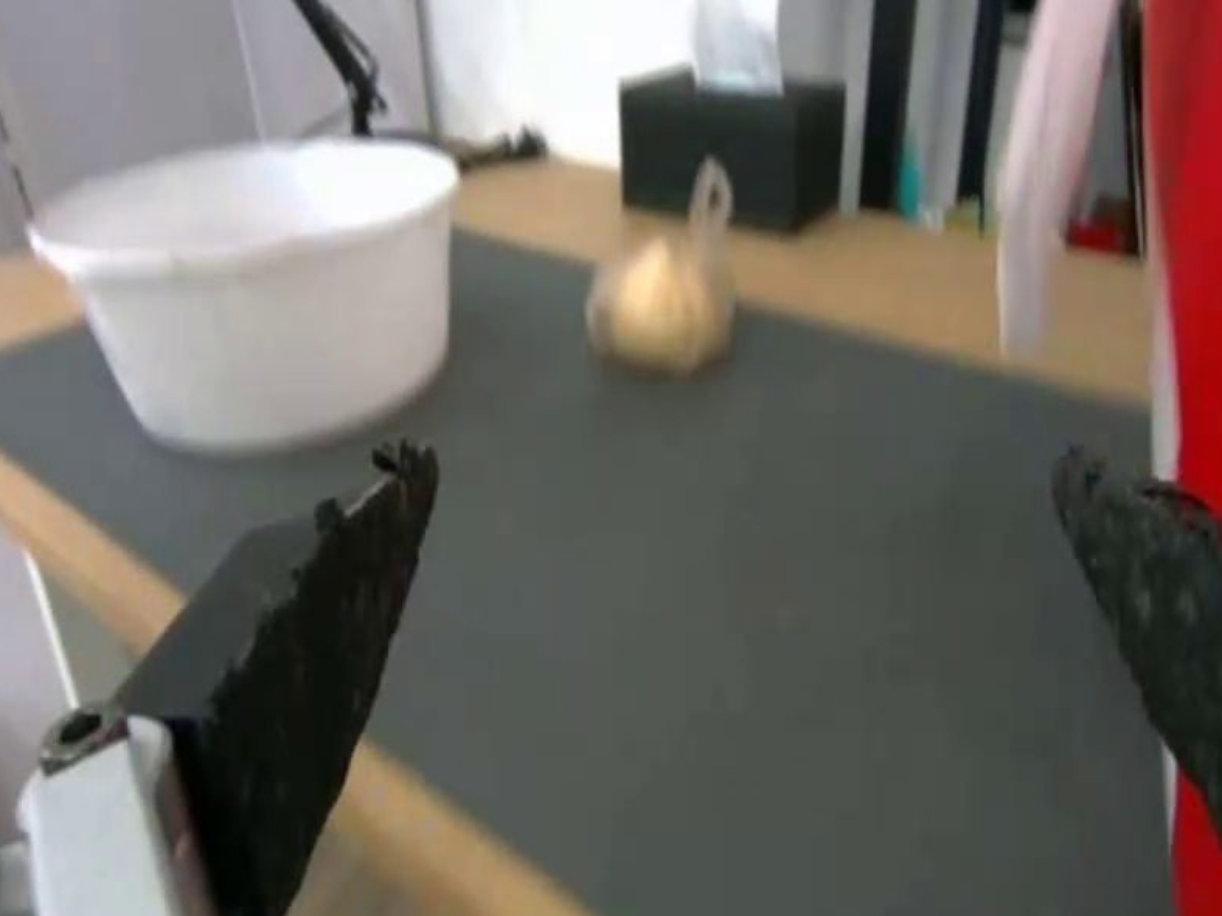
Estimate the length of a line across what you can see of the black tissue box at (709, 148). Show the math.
Real span ≈ 22.3 cm
Opposite edges: (622, 141), (840, 160)
Span in pixels = √((840 - 622)² + (160 - 141)²) = 219 px
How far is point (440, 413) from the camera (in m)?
0.473
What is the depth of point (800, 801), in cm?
26.3
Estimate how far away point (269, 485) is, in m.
0.414
